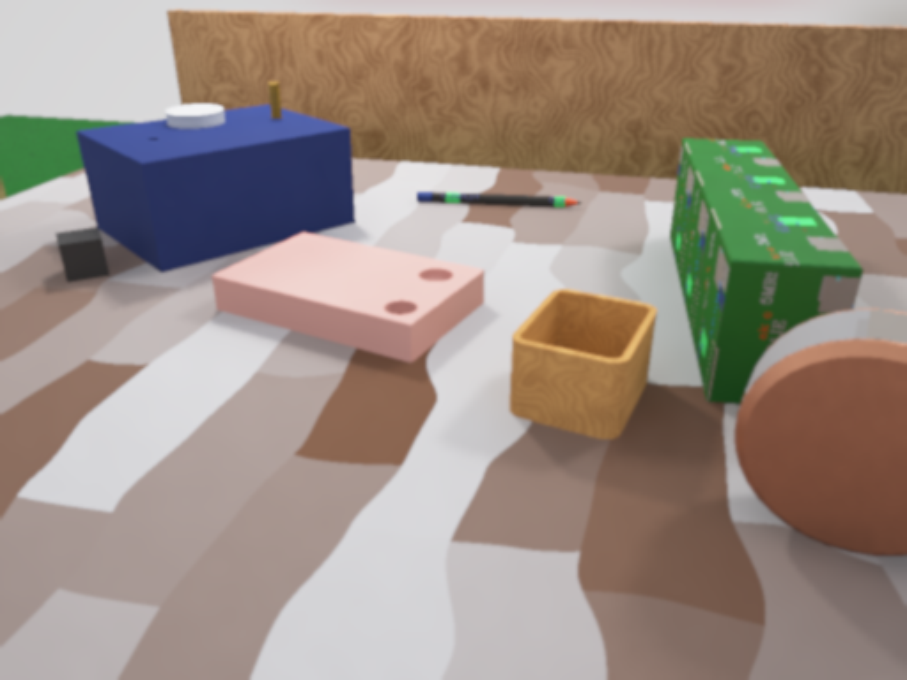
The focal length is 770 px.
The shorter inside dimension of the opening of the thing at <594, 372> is 47mm.
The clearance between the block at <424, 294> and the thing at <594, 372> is 61mm.
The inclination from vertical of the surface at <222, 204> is 0°.
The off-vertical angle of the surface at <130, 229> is 0°.
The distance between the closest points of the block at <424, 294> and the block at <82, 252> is 100mm.
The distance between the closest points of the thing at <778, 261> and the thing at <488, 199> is 87mm.
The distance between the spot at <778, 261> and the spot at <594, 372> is 95mm.
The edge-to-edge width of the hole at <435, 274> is 21mm.
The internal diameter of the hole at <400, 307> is 18mm.
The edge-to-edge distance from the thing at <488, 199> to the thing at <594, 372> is 256mm.
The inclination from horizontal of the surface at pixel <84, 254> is 90°.
